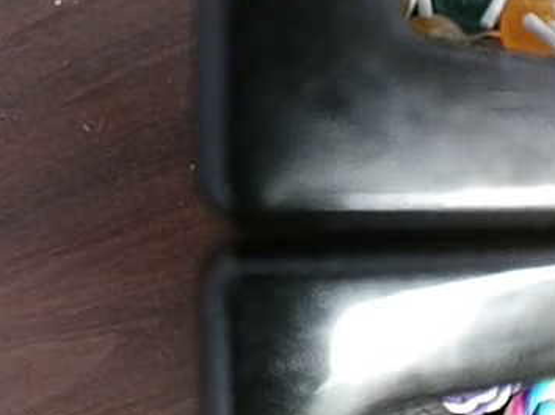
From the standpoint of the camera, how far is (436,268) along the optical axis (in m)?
0.039

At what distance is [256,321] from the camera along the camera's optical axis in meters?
0.037

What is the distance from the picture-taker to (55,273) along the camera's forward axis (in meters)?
0.196

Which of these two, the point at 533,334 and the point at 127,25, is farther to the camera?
the point at 127,25

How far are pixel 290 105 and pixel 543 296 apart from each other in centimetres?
2.7

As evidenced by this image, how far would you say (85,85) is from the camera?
7.67 inches

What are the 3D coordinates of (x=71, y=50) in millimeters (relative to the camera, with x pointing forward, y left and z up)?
(194, 82, 63)

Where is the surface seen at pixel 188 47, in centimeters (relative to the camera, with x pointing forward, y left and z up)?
(19.5, 3.4, 6.2)

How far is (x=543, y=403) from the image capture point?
11.9cm

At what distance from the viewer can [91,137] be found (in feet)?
0.641

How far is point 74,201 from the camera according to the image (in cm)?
19.6

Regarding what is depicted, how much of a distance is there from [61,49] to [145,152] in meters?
0.056

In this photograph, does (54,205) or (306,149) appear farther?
(54,205)

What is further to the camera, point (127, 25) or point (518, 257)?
point (127, 25)

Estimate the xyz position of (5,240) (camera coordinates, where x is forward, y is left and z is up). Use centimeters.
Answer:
(19.6, 11.1, -1.3)

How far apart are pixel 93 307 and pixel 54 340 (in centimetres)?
2.3

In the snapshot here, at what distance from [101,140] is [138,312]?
0.068 metres

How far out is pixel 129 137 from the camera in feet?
0.641

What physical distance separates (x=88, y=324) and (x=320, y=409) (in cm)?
17.9

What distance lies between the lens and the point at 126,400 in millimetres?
197

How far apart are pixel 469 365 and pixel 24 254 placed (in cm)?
19.5
